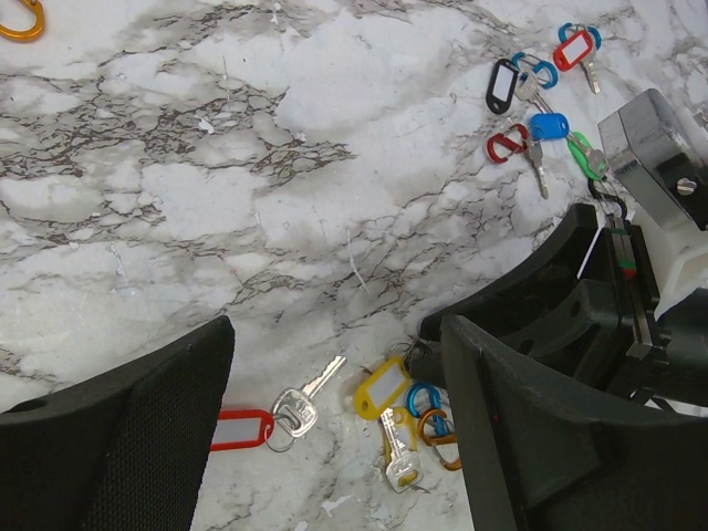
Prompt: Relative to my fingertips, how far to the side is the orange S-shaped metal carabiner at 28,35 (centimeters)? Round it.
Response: left 15

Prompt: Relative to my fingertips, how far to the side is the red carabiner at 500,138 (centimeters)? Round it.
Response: right 12

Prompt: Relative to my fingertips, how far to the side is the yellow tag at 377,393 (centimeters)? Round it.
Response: right 2

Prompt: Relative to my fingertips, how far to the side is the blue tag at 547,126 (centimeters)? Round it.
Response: right 17

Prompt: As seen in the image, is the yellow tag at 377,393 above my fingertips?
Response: no

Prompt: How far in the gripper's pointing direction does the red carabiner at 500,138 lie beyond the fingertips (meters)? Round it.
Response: 0.21

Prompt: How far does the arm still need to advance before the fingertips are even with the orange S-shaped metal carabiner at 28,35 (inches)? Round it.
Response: 5

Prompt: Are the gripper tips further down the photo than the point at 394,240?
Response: yes

